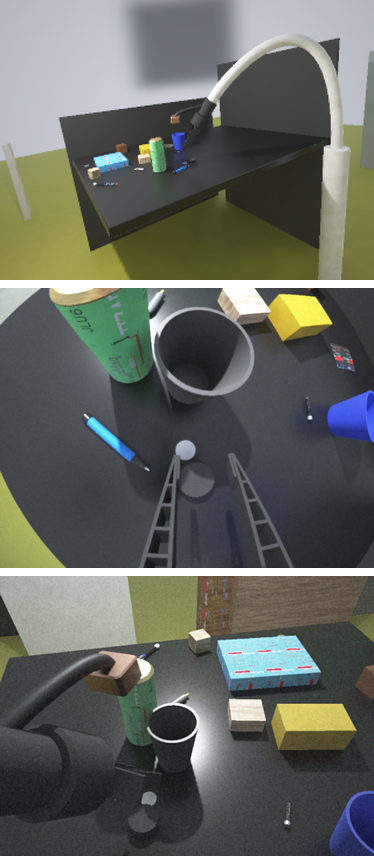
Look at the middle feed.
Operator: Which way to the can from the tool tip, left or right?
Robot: left
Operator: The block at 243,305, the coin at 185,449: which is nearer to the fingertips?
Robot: the coin
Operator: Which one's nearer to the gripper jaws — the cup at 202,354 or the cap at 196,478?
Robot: the cap
